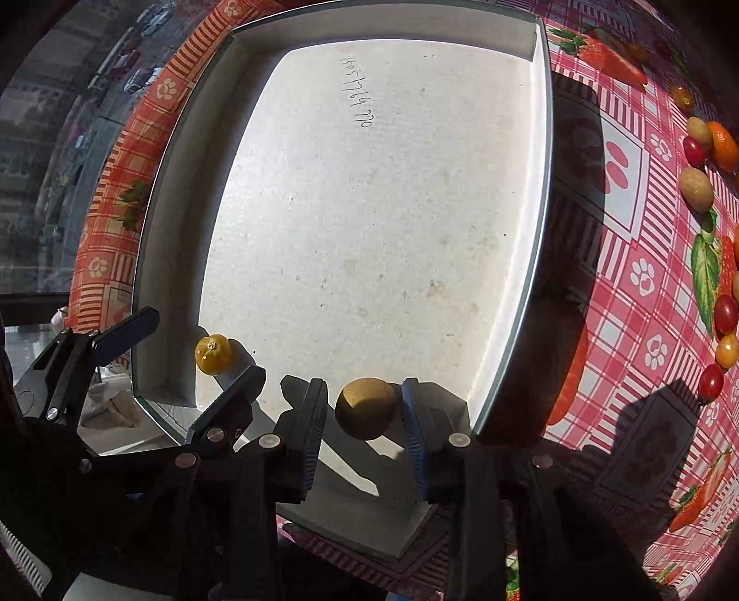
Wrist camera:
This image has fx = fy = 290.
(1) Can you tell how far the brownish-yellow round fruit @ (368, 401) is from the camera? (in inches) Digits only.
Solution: 4.5
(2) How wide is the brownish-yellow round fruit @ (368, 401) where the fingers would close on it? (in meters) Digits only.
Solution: 0.025
